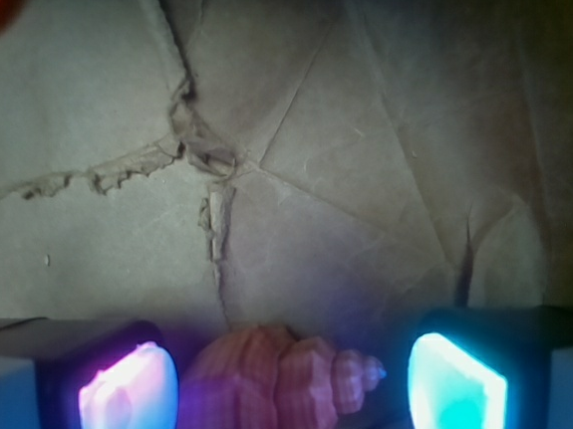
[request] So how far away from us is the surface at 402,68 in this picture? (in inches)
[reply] 3 in
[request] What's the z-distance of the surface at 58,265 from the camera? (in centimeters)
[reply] 8 cm
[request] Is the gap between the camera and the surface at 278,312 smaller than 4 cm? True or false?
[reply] False
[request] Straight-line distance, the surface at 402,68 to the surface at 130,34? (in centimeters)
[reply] 7 cm
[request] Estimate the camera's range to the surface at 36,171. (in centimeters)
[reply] 8 cm
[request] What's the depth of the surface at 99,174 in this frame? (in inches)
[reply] 3 in
